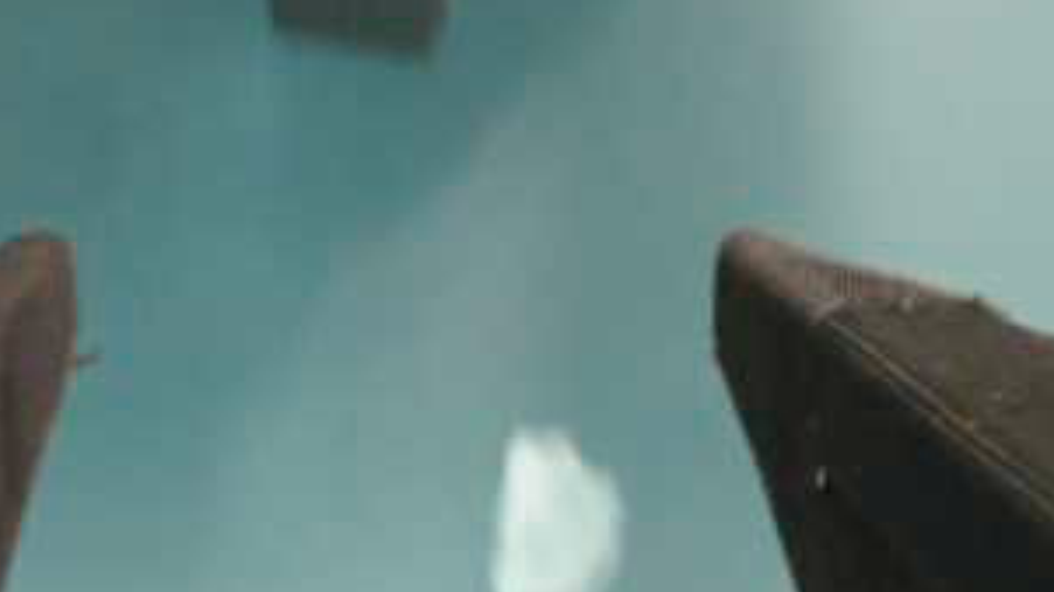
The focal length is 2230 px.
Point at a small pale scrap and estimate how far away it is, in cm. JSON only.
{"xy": [558, 537], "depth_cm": 22.9}
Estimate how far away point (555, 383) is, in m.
0.233
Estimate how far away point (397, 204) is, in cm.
23.8
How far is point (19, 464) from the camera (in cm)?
14.6
